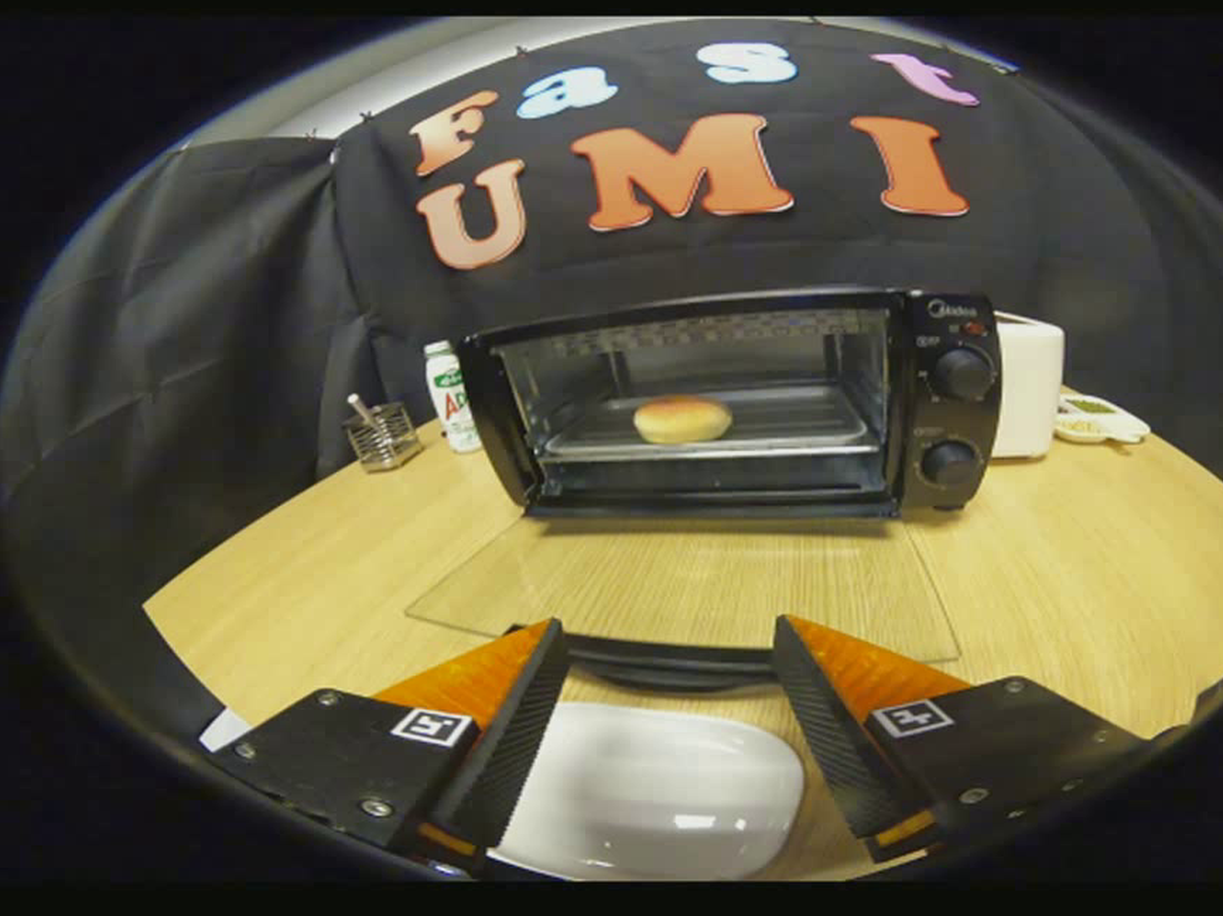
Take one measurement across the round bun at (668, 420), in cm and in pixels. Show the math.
Real size ~ 7.1 cm
Opposite edges: (634, 420), (731, 420)
Apparent size = 731 - 634 = 97 px
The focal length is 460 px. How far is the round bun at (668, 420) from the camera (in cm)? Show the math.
Depth = focal length * real size / apparent size = 460 * 7.1 / 97 = 33.7 cm
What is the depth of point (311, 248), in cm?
75.6
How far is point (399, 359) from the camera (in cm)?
99.5
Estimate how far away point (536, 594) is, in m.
0.304
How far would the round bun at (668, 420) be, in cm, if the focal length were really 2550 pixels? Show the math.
Depth = focal length * real size / apparent size = 2550 * 7.1 / 97 = 186.6 cm
